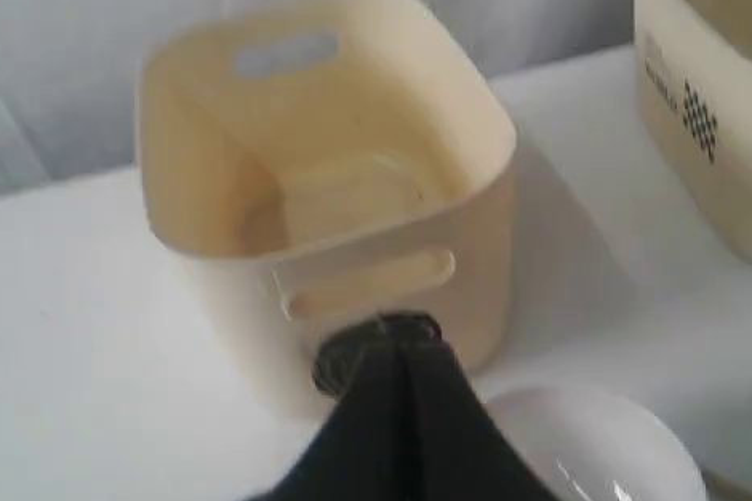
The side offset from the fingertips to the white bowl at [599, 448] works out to 3.8 in right.
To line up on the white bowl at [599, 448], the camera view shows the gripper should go down.
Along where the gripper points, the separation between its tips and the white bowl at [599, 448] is 8.3 in.
